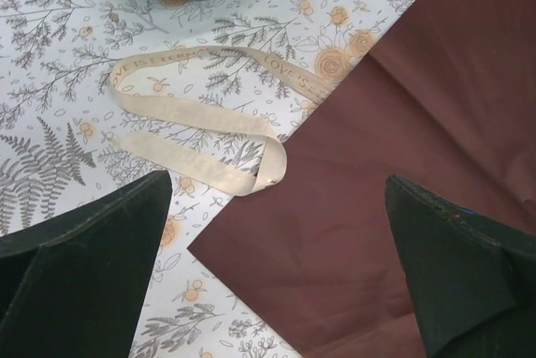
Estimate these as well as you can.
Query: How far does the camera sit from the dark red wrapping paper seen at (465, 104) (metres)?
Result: 0.401
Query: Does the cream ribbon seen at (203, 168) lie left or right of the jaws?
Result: left
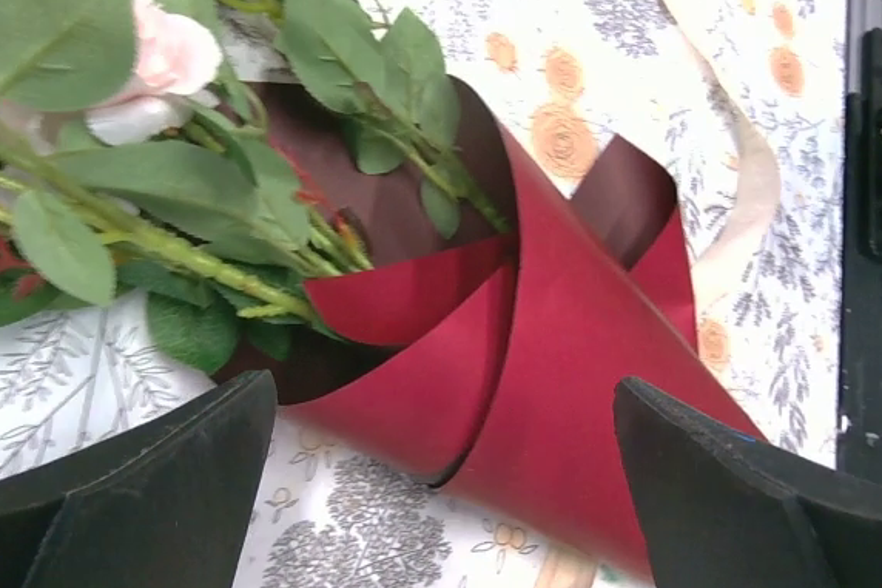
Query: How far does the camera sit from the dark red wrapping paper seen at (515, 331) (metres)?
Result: 0.203
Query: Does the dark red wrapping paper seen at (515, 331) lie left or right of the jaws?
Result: right
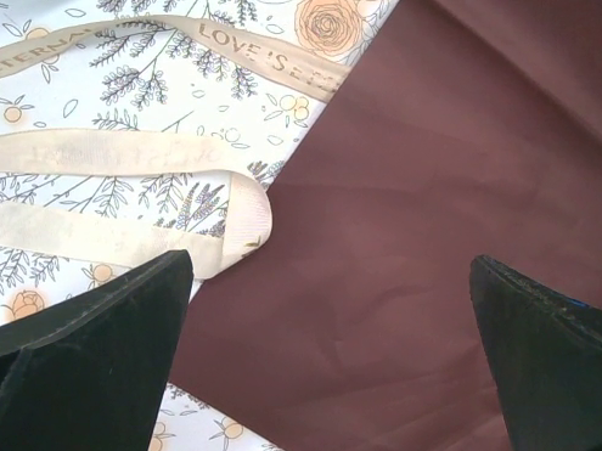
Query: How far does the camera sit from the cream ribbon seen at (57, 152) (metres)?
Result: 0.257
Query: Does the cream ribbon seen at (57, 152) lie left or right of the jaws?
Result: left
